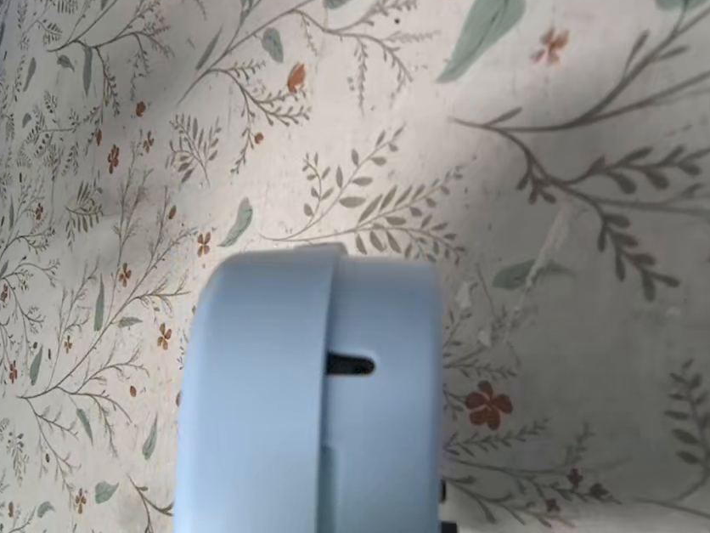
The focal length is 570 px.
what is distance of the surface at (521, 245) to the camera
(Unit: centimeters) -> 18.4
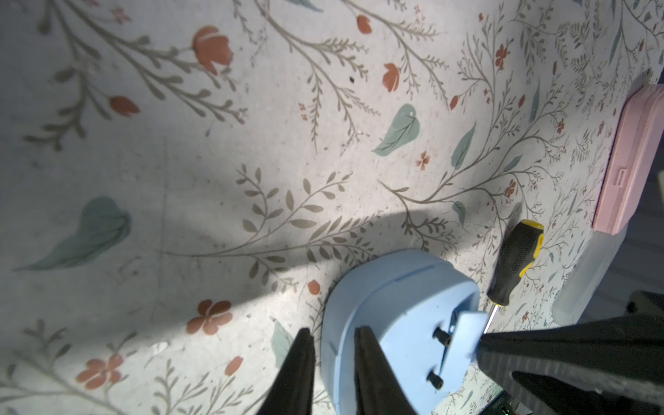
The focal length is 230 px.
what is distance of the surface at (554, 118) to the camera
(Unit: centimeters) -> 21.2
